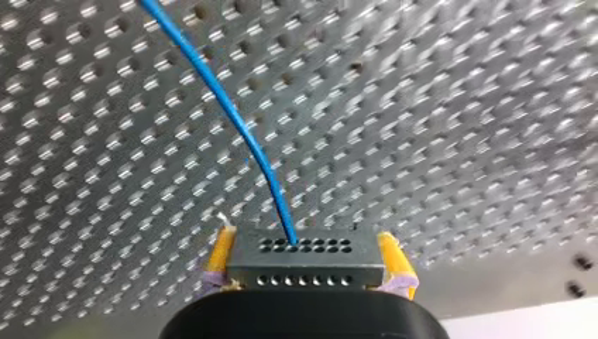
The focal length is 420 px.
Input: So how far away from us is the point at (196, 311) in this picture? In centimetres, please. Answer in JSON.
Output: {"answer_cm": 8.0}
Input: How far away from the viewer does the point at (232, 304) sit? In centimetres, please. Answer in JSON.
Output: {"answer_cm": 8.1}
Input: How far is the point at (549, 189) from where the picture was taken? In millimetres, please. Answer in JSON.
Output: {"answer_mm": 287}
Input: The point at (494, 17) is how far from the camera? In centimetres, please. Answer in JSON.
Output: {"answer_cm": 22.7}
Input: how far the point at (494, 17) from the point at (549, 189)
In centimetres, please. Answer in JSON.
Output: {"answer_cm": 12.8}
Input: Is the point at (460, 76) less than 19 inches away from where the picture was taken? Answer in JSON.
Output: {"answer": true}
